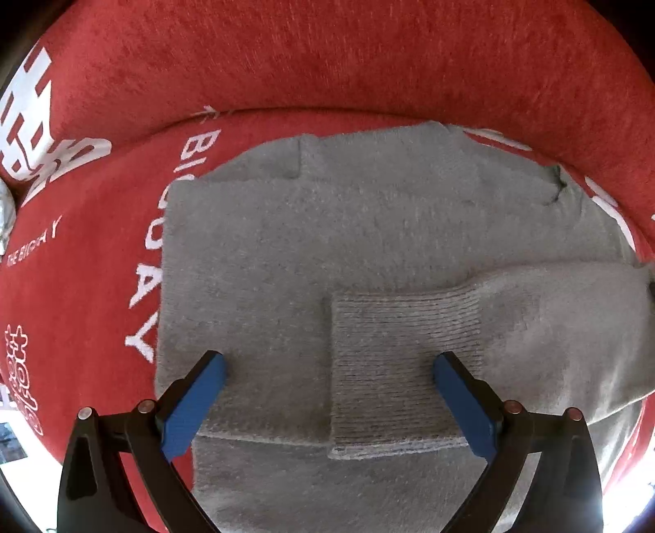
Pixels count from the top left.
- measured depth of the surface at (324, 413): 109 millimetres
- the surface at (207, 124) rearward offset from the surface at (407, 464): 82 millimetres
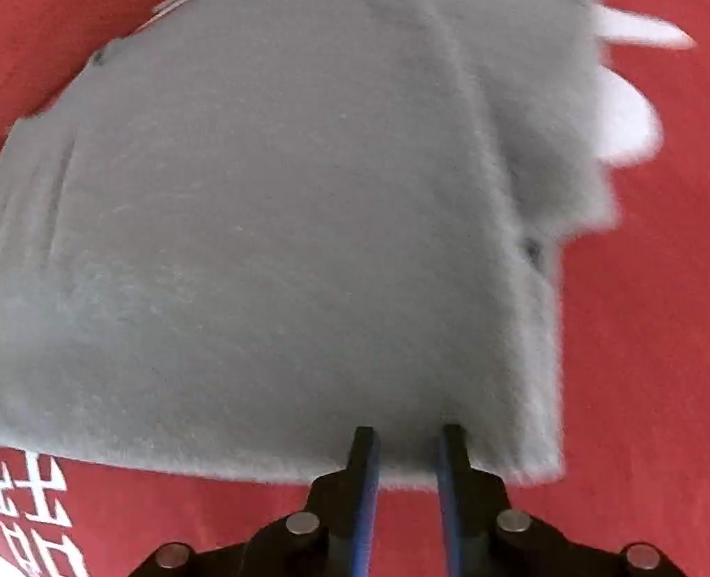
- measured depth of the surface at (113, 201): 185 millimetres
